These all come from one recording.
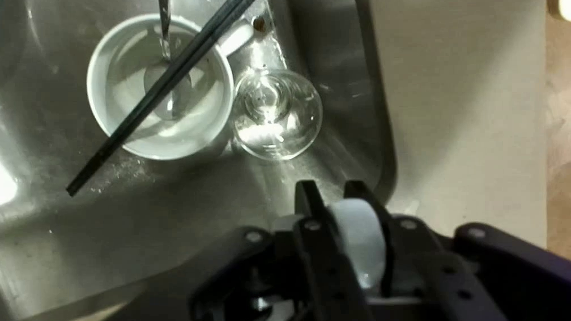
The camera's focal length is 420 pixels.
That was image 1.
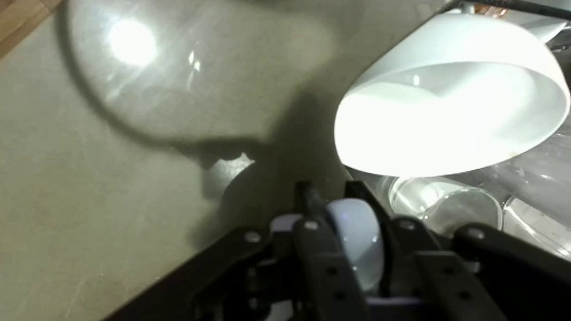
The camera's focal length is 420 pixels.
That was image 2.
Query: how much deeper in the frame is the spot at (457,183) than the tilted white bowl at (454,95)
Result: 4.7 cm
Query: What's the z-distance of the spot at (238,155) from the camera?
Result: 18.3 cm
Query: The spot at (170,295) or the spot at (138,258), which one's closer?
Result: The spot at (170,295)
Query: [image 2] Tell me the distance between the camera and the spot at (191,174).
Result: 18.2 cm
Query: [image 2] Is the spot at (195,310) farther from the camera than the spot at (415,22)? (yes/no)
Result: No
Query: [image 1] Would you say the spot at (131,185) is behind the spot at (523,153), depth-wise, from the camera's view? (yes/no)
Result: Yes
